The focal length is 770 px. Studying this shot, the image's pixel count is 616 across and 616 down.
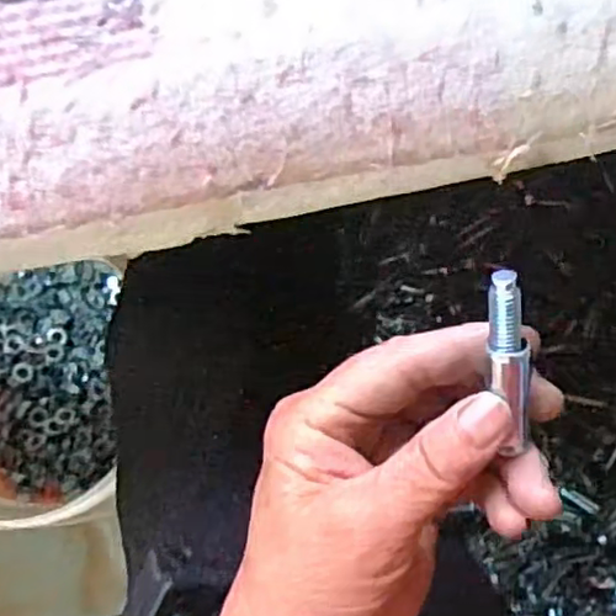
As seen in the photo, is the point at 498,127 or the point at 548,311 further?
the point at 548,311

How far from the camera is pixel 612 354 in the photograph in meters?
0.596

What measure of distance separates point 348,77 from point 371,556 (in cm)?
13.9

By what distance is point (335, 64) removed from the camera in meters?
0.230

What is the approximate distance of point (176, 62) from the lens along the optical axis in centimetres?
23.5

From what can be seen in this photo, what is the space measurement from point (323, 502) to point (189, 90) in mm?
128

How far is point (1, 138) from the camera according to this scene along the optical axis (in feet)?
0.789

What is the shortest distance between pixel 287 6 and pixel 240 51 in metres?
0.021

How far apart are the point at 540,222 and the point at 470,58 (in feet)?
1.457

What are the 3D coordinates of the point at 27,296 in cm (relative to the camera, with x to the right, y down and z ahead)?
(-23.0, -1.0, 66.3)

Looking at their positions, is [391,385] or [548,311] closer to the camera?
[391,385]

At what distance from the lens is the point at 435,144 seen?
232 millimetres

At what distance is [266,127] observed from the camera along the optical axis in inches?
9.14

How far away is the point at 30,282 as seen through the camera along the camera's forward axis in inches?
26.03

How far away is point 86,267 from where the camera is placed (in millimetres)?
654

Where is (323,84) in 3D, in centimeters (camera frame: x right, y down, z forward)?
(0.5, -6.7, 22.9)

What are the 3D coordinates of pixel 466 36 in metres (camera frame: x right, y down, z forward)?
(0.048, -0.082, 0.227)

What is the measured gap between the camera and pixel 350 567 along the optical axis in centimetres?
21.5

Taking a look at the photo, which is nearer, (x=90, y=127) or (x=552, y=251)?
(x=90, y=127)

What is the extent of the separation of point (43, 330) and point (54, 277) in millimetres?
47

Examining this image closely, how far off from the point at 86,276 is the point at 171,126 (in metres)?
0.446
